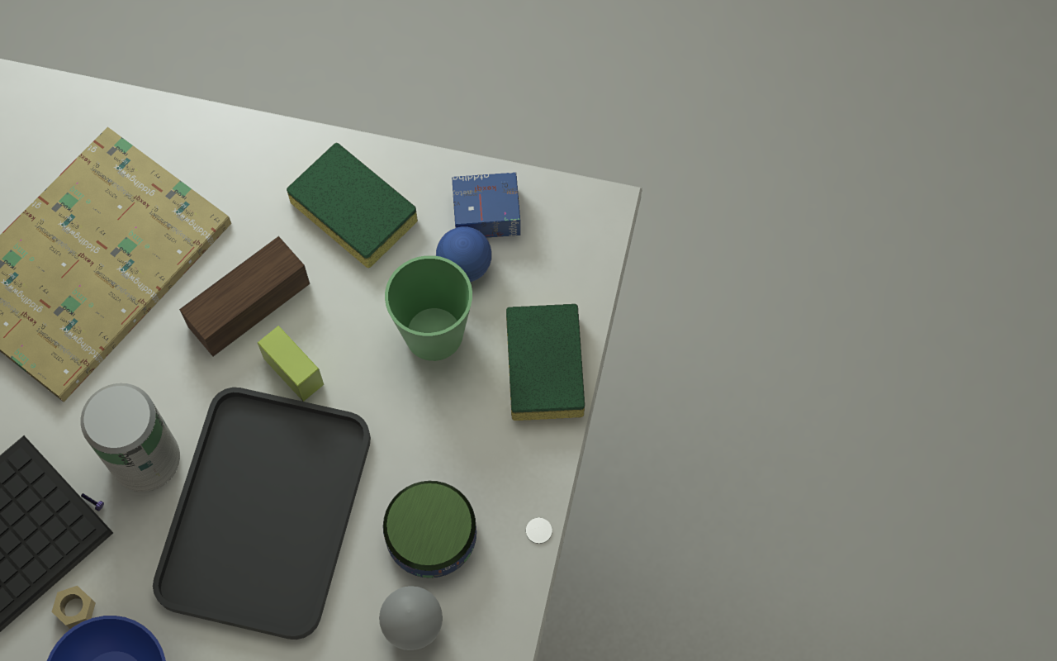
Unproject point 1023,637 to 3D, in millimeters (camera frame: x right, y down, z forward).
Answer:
(633, 392, 2164)

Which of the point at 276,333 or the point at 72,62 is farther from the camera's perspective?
the point at 72,62

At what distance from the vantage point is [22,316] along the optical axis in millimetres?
1642

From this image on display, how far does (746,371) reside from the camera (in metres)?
2.304

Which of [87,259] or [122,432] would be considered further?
[87,259]

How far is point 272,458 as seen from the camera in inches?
63.01

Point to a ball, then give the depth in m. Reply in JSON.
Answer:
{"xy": [466, 250], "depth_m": 1.627}

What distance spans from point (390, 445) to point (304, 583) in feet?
0.504

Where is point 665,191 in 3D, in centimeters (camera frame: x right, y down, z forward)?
(19.4, -19.8, 240.9)

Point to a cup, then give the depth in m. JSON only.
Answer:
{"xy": [429, 305], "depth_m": 1.652}

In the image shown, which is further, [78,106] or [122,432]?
[78,106]

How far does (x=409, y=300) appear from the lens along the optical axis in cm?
162.6

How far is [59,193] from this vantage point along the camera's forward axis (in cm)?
169.3

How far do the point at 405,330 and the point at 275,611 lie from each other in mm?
283

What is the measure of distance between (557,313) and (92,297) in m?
0.454

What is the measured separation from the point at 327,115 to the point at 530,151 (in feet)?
0.987

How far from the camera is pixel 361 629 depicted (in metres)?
1.541

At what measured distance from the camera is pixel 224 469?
1.596 metres

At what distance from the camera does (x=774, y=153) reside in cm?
243.2
